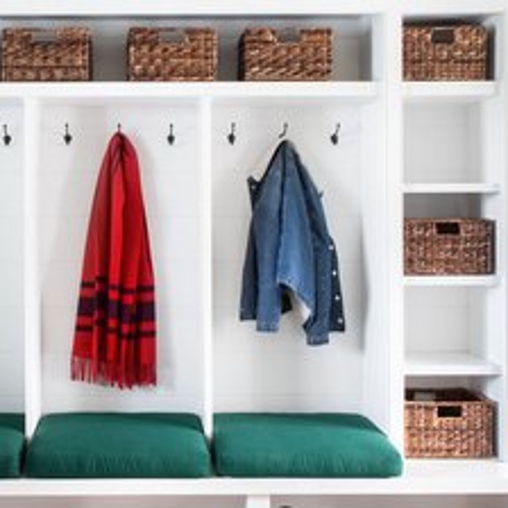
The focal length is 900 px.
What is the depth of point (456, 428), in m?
2.842
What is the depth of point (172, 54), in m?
2.848
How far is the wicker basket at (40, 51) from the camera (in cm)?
284.0
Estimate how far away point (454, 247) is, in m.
2.846
